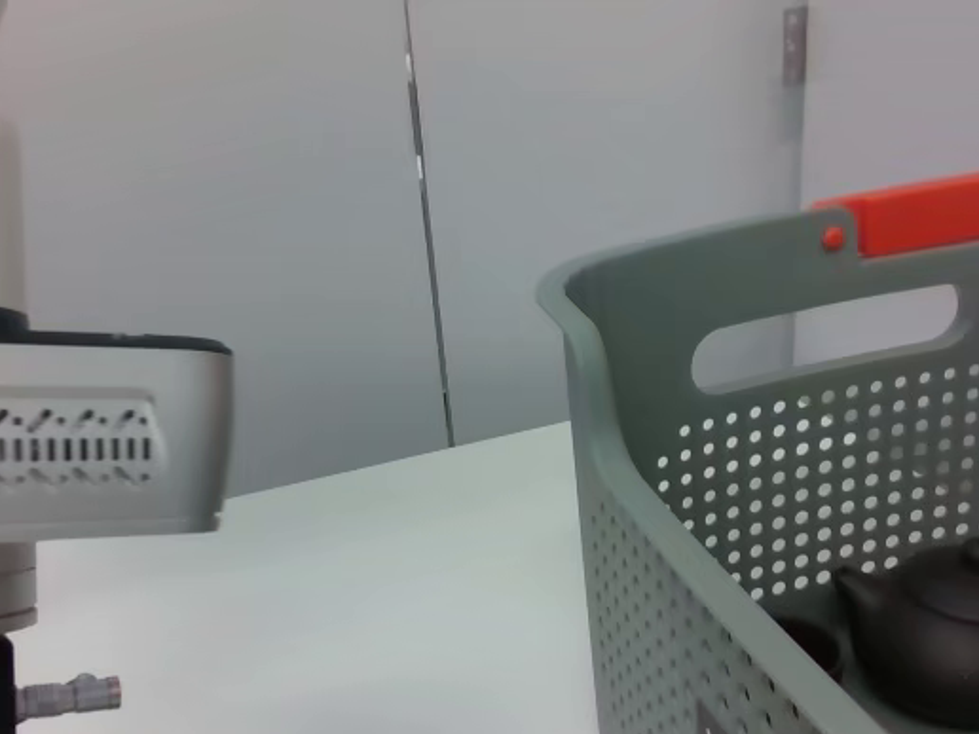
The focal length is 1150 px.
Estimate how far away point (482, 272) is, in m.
0.763
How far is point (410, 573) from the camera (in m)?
0.595
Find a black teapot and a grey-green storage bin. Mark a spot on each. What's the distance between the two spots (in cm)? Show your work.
Black teapot: pixel (934, 653), depth ≈ 42.7 cm
Grey-green storage bin: pixel (744, 624), depth ≈ 26.3 cm
Offset across the image ≈ 12.1 cm
Depth offset = 42.7 - 26.3 = 16.4 cm
Distance = sqrt(offset across the image^2 + depth offset^2) = sqrt(12.1^2 + 16.4^2) = 20.4 cm
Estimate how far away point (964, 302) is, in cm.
44.5
